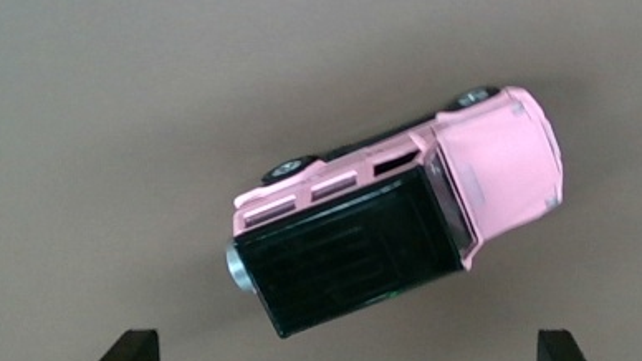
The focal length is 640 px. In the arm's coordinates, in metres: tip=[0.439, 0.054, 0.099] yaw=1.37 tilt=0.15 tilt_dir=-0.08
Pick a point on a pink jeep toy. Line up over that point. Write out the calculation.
Pink jeep toy: at (346, 226)
Going straight down, the gripper lands at: (357, 238)
Gap right in the image ≈ -0.003 m
Gap up in the image ≈ 0.005 m
Image right, in the arm's axes = (cos(yaw), sin(yaw)) = (cos(1.37), sin(1.37)) = (0.199, 0.980)
Image up, in the arm's axes = (-sin(yaw), cos(yaw)) = (-0.980, 0.199)
Move = gap right * image right + gap up * image up = -0.003 * (0.199, 0.980) + 0.005 * (-0.980, 0.199) = (-0.005, -0.002) m
Target = tip + move = (0.439, 0.054) + (-0.005, -0.002) = (0.434, 0.052) m
Length of the move = sqrt((-0.005)^2 + (-0.002)^2) = 0.005 m
Already lined up (within 0.02 m)? 0.005 < 0.02, so yes
